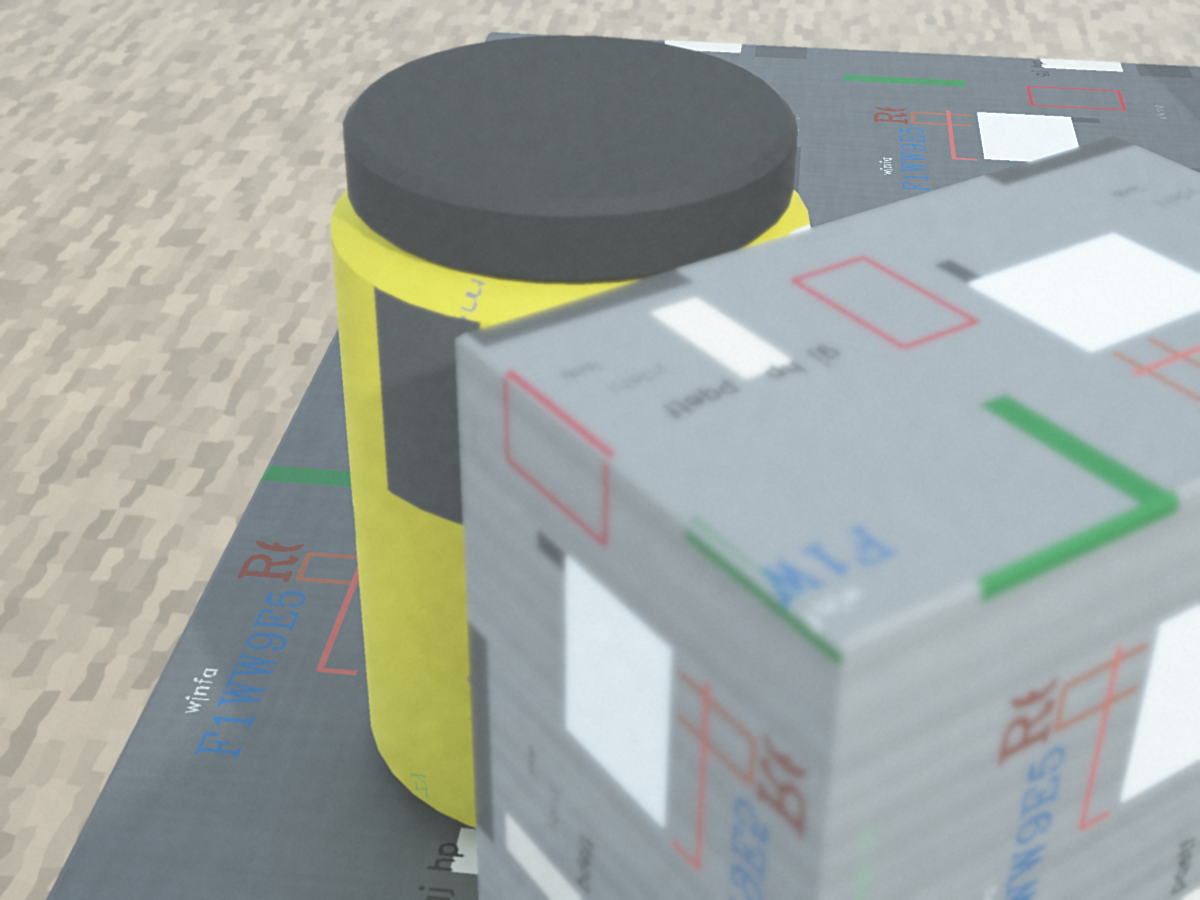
The point at column 343, row 851 sits 14 in from the camera.
From the lens, the point at column 336, row 372 is about 20 in away.
Along the camera's viewing axis, the point at column 106, row 8 is 143 in out.
In the comparison between the point at column 337, row 433 and the point at column 438, row 100, the closer to the camera is the point at column 438, row 100.
